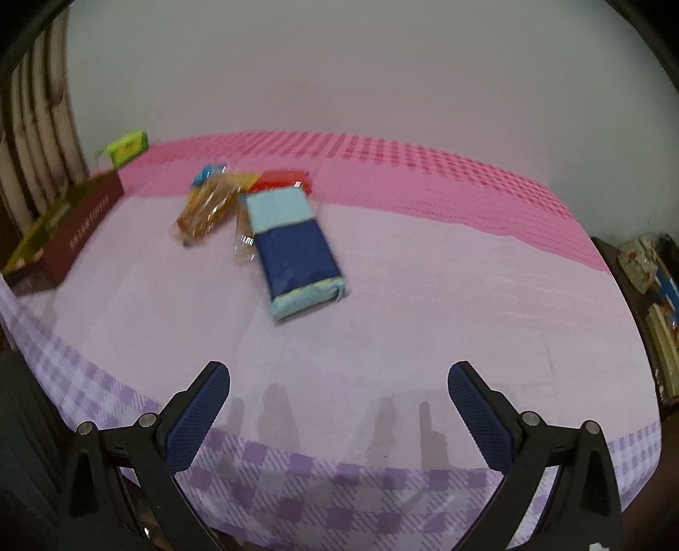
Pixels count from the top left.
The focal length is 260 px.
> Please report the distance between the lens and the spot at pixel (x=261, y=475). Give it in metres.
About 0.108 m.
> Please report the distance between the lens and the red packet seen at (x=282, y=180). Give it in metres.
About 0.247 m.
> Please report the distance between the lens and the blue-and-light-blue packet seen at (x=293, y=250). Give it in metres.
About 0.188 m.
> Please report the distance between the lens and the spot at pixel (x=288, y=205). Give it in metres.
About 0.210 m.
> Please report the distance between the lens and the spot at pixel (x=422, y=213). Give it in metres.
About 0.275 m.
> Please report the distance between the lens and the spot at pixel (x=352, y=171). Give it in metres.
About 0.336 m.
